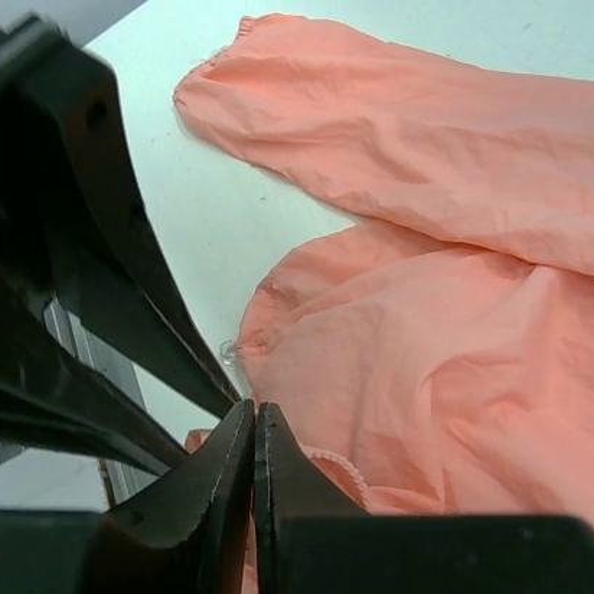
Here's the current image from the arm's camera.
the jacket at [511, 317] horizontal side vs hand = right
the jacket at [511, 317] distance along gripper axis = 0.093 meters
